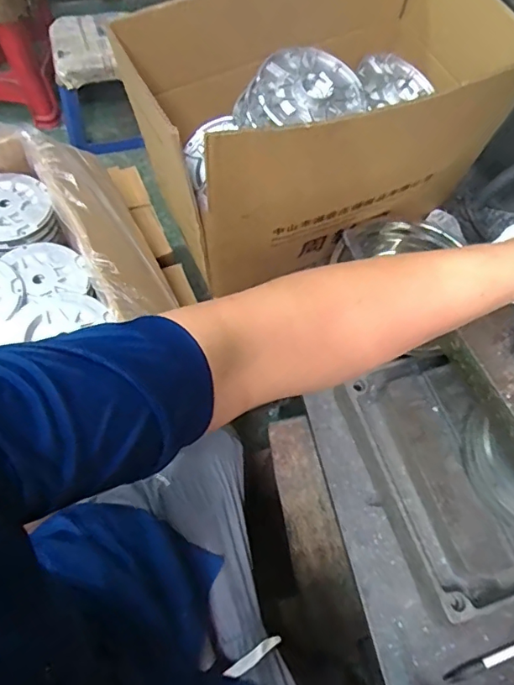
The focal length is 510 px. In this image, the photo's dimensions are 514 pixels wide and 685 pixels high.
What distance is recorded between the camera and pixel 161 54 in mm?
673

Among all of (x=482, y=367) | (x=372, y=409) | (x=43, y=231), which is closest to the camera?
(x=482, y=367)

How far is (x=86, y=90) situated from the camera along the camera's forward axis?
1.67 m

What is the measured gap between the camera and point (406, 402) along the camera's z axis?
64.7cm

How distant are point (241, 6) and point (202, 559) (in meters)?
0.72

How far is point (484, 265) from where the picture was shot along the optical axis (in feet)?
1.12

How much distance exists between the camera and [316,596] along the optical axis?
3.320ft

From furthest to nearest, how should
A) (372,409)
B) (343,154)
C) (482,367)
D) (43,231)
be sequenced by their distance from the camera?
1. (43,231)
2. (372,409)
3. (343,154)
4. (482,367)

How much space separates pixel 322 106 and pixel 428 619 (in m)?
0.62

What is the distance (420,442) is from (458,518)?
0.295 ft

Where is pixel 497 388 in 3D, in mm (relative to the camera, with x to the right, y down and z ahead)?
(189, 35, 408)

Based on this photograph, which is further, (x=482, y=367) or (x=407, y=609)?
(x=407, y=609)

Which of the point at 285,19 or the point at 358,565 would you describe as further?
the point at 285,19

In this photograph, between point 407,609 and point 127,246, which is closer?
point 407,609

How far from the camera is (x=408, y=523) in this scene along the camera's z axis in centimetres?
62.0

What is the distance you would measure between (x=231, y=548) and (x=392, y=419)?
0.26 meters

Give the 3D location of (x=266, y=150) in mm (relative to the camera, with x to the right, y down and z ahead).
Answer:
(11, -214, 555)

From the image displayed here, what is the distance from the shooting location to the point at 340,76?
0.62 metres

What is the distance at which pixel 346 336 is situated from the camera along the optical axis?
343 millimetres

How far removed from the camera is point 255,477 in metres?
1.27

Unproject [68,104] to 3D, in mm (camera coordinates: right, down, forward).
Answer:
(-633, -799, 1645)

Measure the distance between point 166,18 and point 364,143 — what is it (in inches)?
11.94

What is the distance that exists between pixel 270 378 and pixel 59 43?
159.9 centimetres
